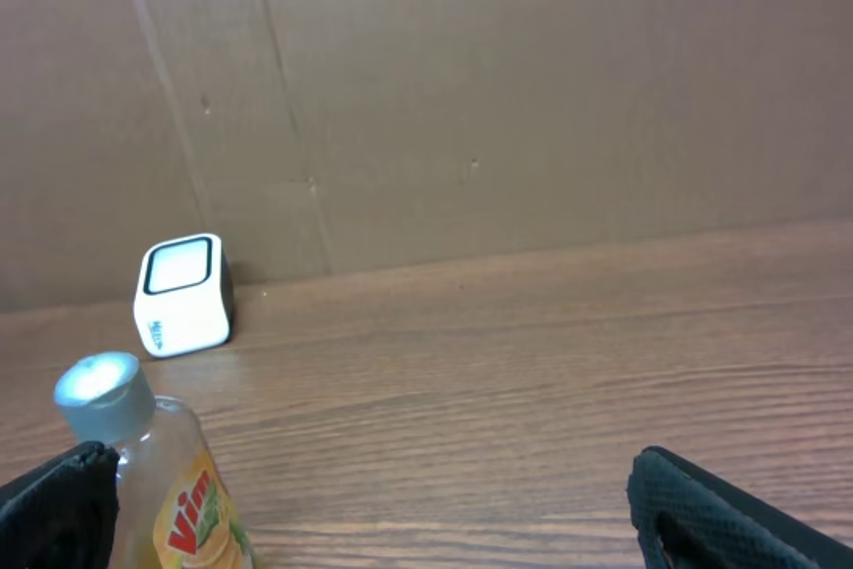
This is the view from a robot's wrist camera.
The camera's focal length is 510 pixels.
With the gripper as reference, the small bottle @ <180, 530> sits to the left.
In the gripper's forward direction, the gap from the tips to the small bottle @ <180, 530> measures eight centimetres.
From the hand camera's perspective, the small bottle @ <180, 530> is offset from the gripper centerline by eleven centimetres down.
